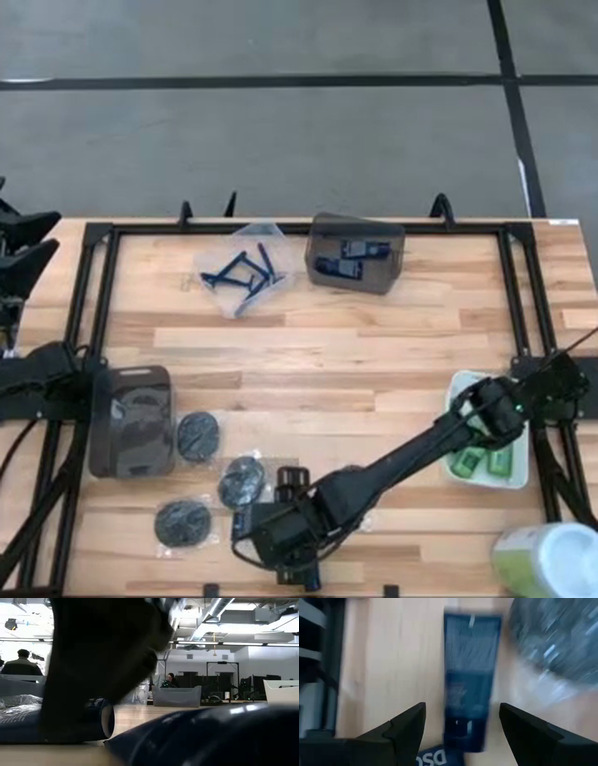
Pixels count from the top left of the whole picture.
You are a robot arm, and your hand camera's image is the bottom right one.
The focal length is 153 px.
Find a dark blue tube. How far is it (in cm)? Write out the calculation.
Position in the image: (471, 682)
Edge pixels: (444, 681), (492, 683)
Size in the image = sqrt((492 - 444)^2 + (683 - 681)^2) = 48 px
Physical size: about 3.2 cm
Distance from the camera = focal length * physical size / size in the image = 153 * 3.2 / 48 = 10.2 cm
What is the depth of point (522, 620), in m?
0.115
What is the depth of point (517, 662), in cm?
11.7
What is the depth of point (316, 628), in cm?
13.3
